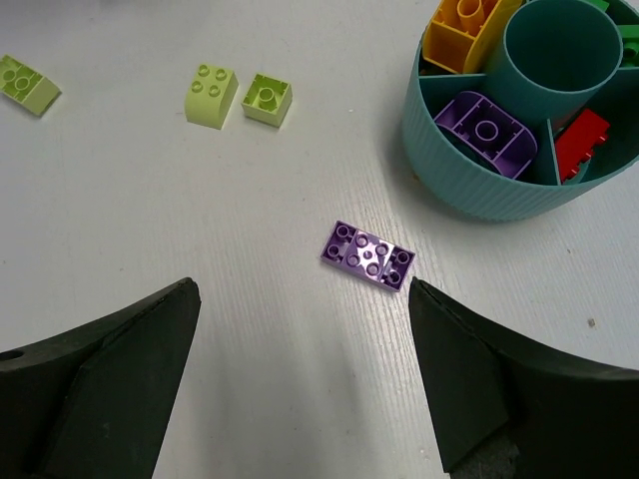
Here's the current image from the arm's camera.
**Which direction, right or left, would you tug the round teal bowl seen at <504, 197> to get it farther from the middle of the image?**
Right.

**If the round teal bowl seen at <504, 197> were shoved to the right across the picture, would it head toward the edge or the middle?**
The edge.

